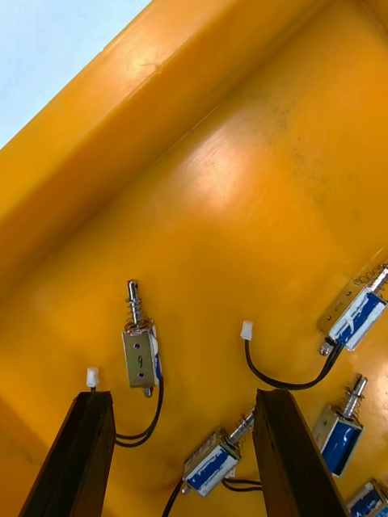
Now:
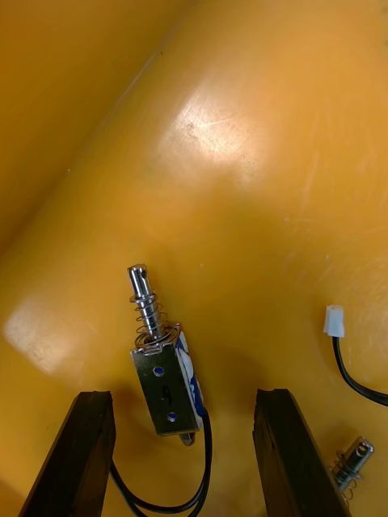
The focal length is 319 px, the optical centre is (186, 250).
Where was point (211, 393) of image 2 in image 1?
[167, 367]
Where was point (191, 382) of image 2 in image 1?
[155, 356]
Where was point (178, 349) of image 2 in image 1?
[150, 335]
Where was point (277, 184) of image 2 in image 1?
[224, 243]
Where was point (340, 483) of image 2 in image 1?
[239, 432]
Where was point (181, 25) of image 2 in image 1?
[181, 142]
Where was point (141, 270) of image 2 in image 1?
[135, 283]
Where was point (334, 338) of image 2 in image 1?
[245, 340]
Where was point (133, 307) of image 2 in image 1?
[127, 305]
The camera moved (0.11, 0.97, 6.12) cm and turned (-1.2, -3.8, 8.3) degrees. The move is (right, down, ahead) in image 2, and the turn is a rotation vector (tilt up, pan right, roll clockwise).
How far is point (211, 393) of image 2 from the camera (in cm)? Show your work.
Same point in image 1: (167, 367)
Lens distortion: small
With the camera's turn undone = (167, 367) rotated by (1.2, 3.8, -8.3) degrees = (205, 359)
Shift in y = 359 − 393 = -34 px
Pixels from centre = 359 − 250 = 109 px
Depth = (focal length × move down − pixels from centre × move ahead) / shift = (319 × 0.97 − 109 × 6.12) / (-34) = (309.43 − 667.08) / (-34) = -357.65 / (-34) = 10.5 cm
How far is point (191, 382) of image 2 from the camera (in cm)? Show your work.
Same point in image 1: (155, 356)
Lens distortion: small
With the camera's turn undone = (155, 356) rotated by (1.2, 3.8, -8.3) degrees = (191, 350)
Shift in y = 350 − 382 = -32 px
Pixels from centre = 350 − 250 = 100 px
Depth = (focal length × move down − pixels from centre × move ahead) / shift = (319 × 0.97 − 100 × 6.12) / (-32) = (309.43 − 612) / (-32) = -302.57 / (-32) = 9.5 cm
